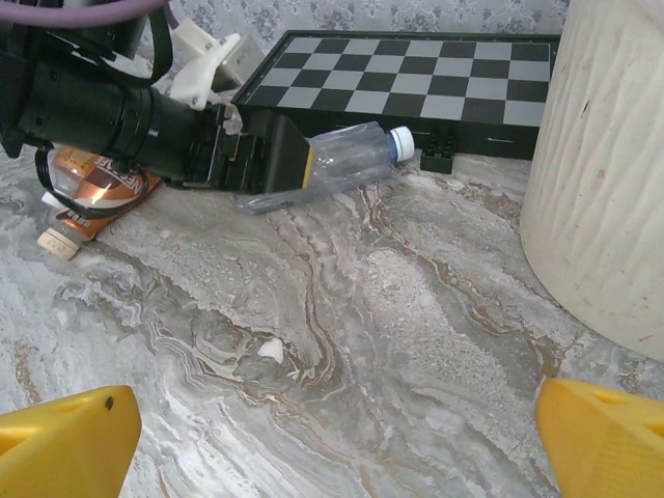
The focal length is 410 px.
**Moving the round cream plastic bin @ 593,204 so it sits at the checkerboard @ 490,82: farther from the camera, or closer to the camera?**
farther

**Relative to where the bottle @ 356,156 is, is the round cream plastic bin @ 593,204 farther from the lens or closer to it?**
closer

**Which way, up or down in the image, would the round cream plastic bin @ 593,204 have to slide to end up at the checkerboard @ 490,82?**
up

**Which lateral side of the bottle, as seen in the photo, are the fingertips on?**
left

